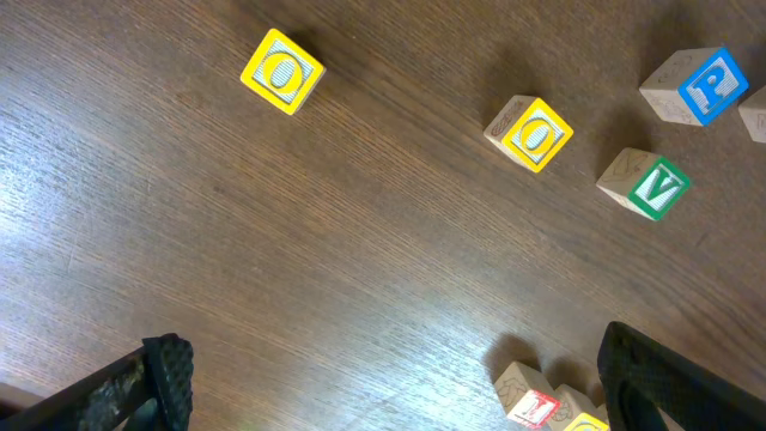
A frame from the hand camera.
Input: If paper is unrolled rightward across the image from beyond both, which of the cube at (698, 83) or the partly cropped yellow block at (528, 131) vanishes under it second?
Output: the cube
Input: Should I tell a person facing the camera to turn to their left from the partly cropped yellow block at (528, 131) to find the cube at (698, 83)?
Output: yes
